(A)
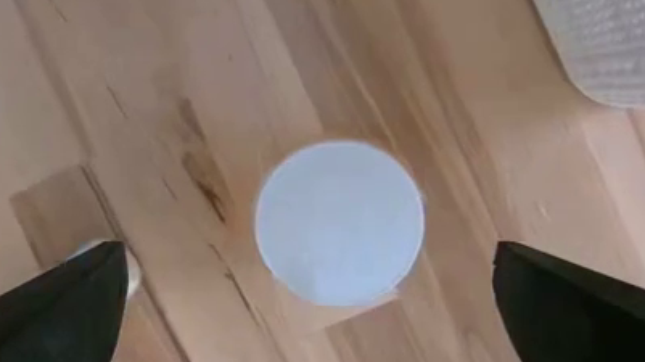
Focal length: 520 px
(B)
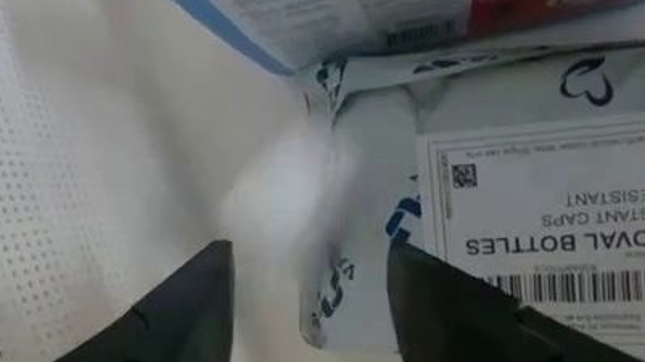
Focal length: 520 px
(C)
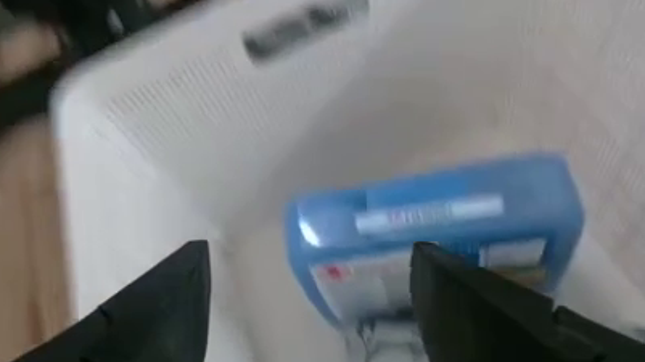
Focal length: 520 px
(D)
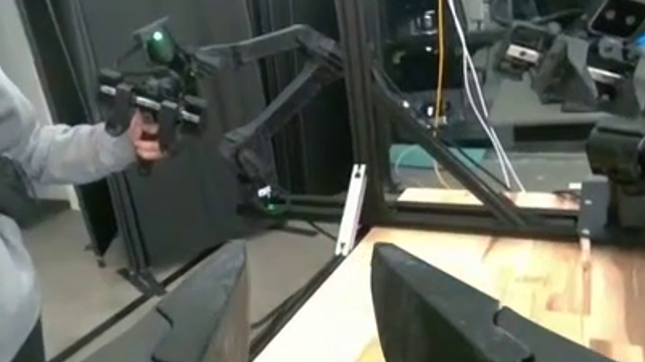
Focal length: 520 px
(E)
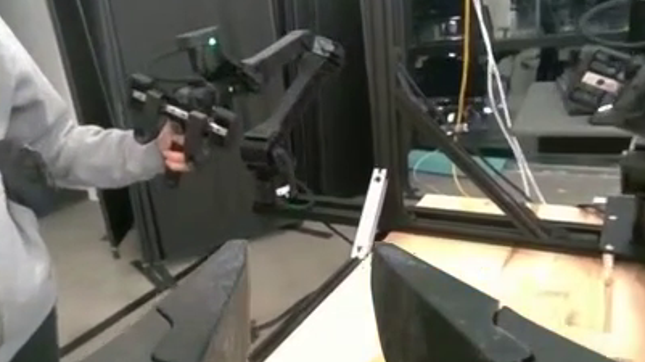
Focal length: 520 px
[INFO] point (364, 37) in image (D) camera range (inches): 31.3
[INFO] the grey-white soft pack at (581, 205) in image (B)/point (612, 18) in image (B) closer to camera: grey-white soft pack at (581, 205) in image (B)
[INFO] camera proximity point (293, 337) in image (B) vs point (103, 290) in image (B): point (103, 290) in image (B)
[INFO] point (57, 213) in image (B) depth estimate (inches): 6.2
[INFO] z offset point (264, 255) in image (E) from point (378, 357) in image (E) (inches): 94.7
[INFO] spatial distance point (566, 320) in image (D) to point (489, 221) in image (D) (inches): 9.8
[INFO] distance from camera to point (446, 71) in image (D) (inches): 146.1
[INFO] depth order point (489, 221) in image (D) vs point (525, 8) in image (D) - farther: point (489, 221) in image (D)
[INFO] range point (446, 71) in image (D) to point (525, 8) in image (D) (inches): 126.9
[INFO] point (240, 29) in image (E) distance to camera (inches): 104.9
